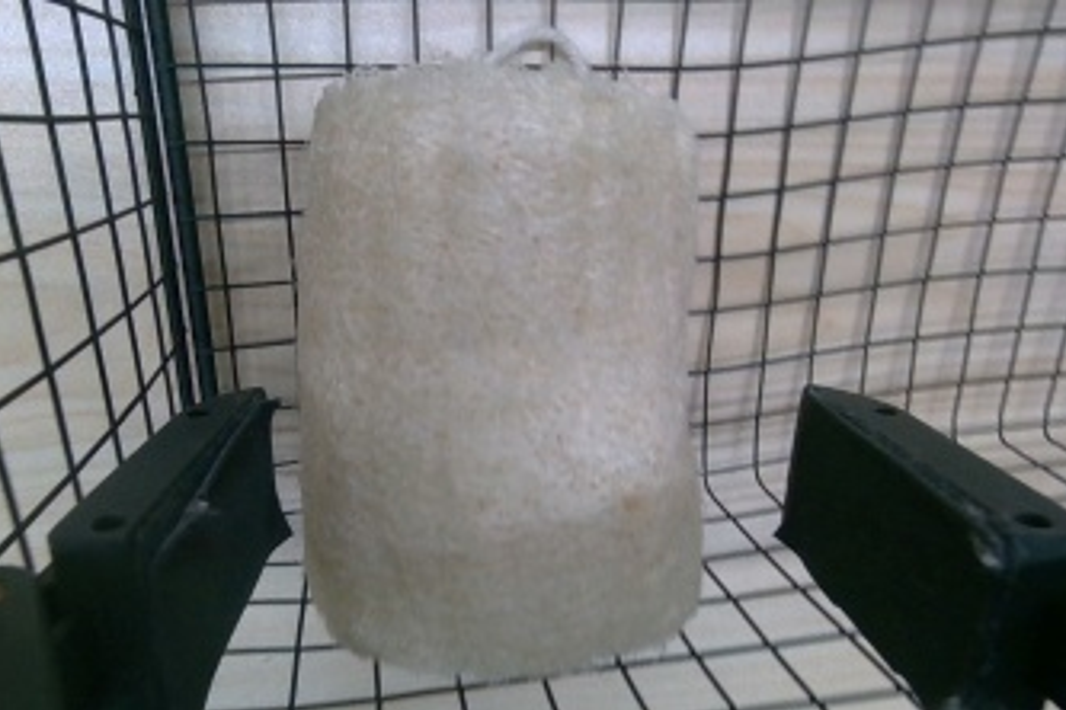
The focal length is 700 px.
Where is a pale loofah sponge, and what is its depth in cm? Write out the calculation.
Position in the image: (500, 247)
Endpoints: (492, 65), (503, 675)
Span in the image = √((503 - 492)² + (675 - 65)²) = 610 px
Physical span ≈ 7.6 cm
Depth = focal length · physical span / span in the image = 700 · 7.6 / 610 = 8.7 cm
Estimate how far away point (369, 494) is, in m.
0.090
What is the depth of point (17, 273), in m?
0.132
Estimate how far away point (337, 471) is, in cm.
9.2
